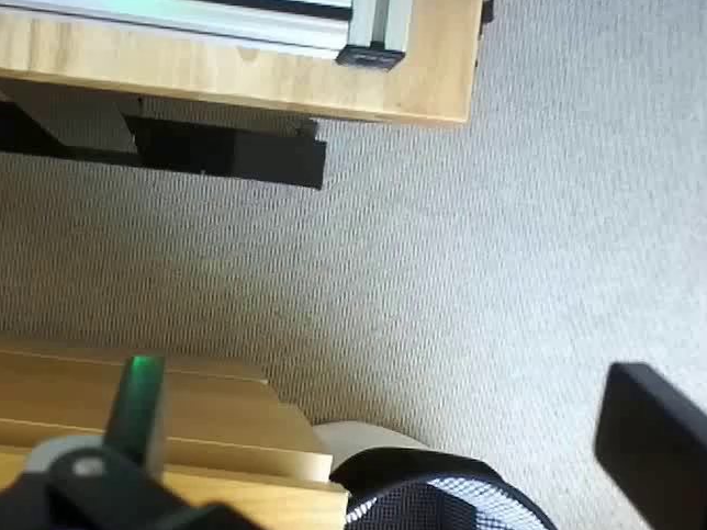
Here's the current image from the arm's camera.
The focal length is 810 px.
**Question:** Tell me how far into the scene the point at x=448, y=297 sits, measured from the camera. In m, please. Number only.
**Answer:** 1.300

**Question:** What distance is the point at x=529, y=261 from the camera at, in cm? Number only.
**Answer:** 132.6

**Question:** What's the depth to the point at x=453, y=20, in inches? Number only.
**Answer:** 21.8

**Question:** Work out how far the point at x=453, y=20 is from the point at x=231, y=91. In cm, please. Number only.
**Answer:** 15.3

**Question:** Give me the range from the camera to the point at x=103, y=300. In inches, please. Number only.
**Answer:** 46.8

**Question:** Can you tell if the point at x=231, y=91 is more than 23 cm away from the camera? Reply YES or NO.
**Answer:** YES

